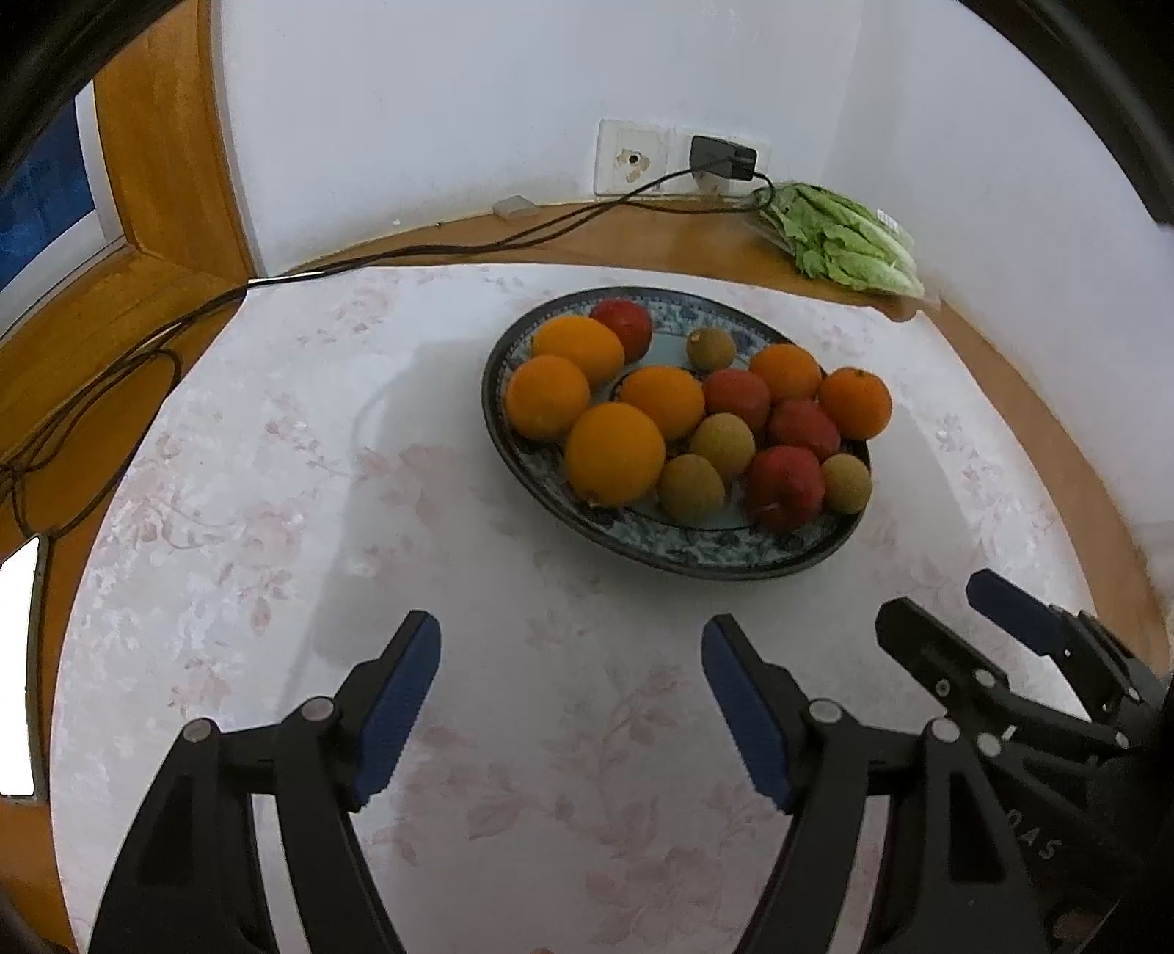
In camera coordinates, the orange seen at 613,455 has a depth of 14.0 cm.
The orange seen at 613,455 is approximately 3.3 cm in width.
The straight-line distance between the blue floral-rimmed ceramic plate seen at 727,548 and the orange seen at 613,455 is 5.3 cm.
